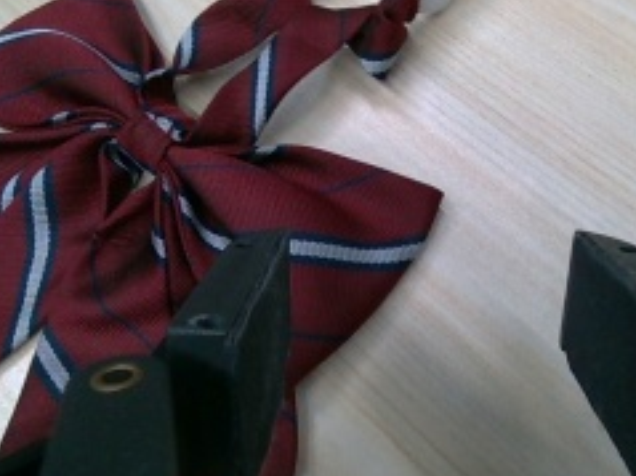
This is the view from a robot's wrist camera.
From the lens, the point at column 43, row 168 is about 14 cm away.
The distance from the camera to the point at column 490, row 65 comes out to 14 cm.
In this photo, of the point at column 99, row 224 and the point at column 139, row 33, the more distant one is the point at column 139, row 33.
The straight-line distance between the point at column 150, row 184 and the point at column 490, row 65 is 9 cm.
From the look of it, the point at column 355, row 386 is 12 cm from the camera.
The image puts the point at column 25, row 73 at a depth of 15 cm.
